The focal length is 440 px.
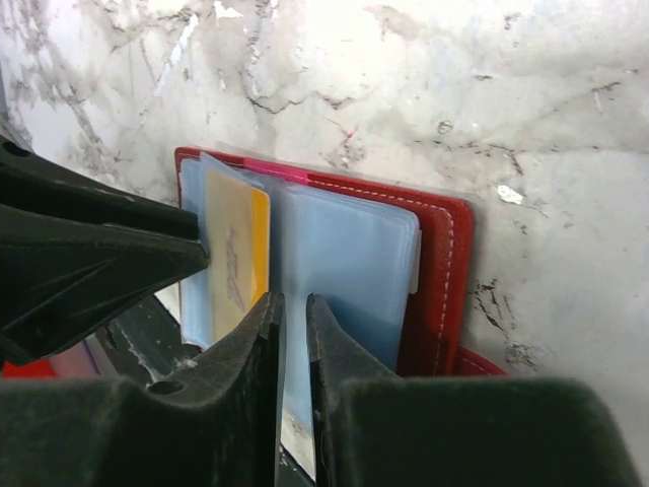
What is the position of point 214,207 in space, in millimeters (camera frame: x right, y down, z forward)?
(-46, -15, 182)

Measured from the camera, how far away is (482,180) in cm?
10.9

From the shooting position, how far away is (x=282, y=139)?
160 millimetres

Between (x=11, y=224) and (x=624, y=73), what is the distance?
0.175 meters

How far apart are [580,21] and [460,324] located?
7.5cm

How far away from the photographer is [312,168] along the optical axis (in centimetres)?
15.1

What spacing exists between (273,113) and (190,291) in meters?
0.105

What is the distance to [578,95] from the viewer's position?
0.295 feet

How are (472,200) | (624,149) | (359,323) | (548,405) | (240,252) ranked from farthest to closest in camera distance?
(240,252) > (359,323) > (472,200) > (624,149) > (548,405)

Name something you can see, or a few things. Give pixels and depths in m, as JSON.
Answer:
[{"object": "gold card", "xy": [233, 254], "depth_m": 0.173}, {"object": "blue page", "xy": [345, 254], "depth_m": 0.135}]

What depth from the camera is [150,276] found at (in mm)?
182

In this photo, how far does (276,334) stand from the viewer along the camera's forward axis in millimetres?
118

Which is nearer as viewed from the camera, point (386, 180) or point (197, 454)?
point (197, 454)

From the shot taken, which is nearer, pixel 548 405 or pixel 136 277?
pixel 548 405

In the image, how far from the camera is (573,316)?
0.100 meters

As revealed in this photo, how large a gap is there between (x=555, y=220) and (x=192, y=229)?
14.9 cm

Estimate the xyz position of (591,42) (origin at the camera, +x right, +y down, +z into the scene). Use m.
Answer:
(0.052, -0.039, 0.086)

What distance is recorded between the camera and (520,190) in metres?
0.102
